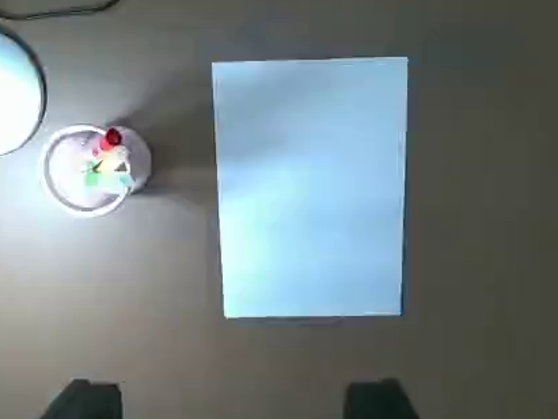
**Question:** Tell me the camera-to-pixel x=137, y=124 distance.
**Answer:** The depth is 58.8 cm.

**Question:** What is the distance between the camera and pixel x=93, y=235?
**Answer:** Maybe 61.3 cm.

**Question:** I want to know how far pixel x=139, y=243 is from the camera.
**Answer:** Maybe 61.4 cm.

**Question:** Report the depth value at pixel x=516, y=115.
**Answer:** It's about 58.8 cm away.

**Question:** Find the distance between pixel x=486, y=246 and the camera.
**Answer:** The depth is 61.7 cm.

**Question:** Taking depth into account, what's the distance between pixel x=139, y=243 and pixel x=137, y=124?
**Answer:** My estimate is 13.8 cm.

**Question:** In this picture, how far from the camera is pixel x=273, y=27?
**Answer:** Somewhere near 56.9 cm.

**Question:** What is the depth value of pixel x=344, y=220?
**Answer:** About 61.0 cm.

